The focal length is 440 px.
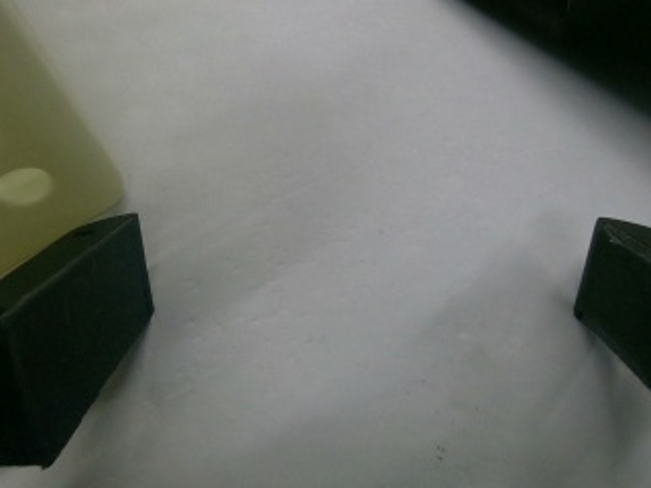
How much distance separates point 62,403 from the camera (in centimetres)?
6.3

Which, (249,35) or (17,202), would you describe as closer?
(17,202)

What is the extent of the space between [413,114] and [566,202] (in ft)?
0.15

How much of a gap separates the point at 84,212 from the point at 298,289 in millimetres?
48

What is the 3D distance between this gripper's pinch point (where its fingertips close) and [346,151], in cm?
2.7

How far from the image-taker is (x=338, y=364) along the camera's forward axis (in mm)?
91

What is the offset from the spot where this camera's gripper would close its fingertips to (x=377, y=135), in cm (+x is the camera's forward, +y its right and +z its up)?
(0.4, 0.1, 3.1)

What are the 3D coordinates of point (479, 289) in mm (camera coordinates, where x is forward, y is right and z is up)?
(98, 34, -10)

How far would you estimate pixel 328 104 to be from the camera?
0.12m

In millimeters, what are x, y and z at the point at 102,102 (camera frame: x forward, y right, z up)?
(119, -60, 38)

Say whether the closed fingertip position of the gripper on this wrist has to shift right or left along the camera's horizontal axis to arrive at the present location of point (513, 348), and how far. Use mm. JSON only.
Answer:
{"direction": "right", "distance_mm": 28}

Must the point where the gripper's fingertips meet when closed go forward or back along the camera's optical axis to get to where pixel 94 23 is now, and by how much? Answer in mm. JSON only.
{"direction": "forward", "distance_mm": 20}

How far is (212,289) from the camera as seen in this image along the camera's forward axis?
9.8cm

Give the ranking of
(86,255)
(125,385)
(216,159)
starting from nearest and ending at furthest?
(86,255), (125,385), (216,159)

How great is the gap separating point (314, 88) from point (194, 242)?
2.12 inches

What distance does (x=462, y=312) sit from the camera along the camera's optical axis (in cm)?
9.6

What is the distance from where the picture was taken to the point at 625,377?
0.09m

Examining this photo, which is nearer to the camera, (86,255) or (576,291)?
(86,255)

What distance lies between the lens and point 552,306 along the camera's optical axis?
9.7 cm

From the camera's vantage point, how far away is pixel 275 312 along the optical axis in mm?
96

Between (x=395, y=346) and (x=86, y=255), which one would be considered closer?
(x=86, y=255)

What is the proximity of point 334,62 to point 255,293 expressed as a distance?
0.234 ft

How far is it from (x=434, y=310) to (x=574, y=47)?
0.316 feet

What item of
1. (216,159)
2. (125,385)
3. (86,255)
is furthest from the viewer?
(216,159)

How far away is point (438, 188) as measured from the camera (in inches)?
4.29

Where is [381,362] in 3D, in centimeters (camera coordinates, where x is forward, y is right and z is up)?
(9.2, 1.2, -2.5)
